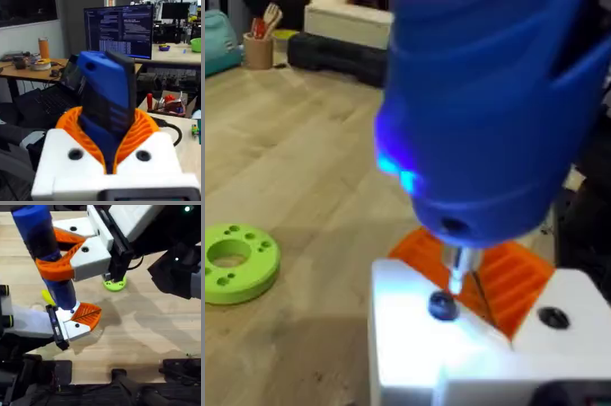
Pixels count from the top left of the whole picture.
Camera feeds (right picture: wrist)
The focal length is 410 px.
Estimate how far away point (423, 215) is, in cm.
12.8
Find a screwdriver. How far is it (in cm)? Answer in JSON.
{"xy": [493, 101], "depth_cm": 9.4}
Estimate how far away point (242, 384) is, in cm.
28.8
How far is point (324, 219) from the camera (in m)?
0.453
